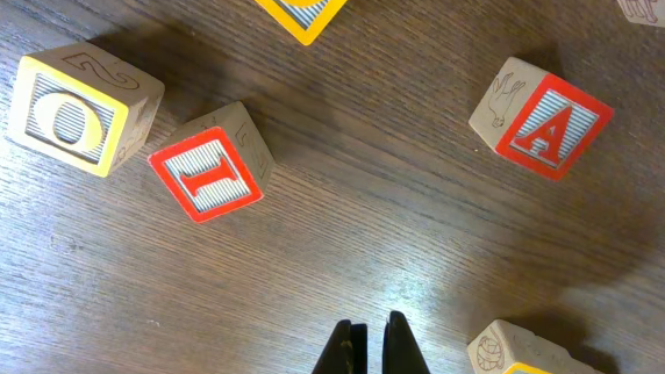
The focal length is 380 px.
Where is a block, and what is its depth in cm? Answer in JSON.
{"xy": [85, 101], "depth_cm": 11.5}
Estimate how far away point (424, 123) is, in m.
0.16
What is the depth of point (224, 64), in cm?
14.0
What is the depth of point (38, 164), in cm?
15.7
